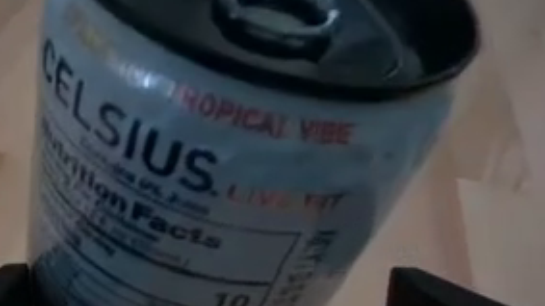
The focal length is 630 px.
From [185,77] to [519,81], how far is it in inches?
17.01

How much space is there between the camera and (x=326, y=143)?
0.07m

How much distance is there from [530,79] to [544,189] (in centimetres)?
12.4

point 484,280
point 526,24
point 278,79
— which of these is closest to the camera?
point 278,79

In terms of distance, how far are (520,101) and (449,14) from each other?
383 mm

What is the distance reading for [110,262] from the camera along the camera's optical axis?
7.8cm

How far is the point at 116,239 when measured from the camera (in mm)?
76

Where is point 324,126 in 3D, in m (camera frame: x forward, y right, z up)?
(0.066, 0.005, 0.003)

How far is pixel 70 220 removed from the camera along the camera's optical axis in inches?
3.08

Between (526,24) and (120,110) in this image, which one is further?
(526,24)

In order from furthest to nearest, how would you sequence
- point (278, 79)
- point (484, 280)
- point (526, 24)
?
point (526, 24), point (484, 280), point (278, 79)

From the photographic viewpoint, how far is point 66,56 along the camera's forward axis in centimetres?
6.8

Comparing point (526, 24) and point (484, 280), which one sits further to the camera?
point (526, 24)

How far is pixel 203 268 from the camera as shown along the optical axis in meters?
0.08

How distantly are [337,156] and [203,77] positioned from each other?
0.02 meters

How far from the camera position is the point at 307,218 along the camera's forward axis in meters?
0.07

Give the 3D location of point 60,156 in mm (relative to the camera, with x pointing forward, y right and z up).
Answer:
(75, -26, 0)

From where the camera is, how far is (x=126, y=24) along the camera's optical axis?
62 millimetres

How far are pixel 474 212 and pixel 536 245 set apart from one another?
0.03 metres

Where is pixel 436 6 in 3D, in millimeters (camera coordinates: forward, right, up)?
(82, 20, 18)

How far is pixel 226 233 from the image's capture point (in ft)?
0.24

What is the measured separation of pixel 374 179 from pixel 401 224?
0.24 meters
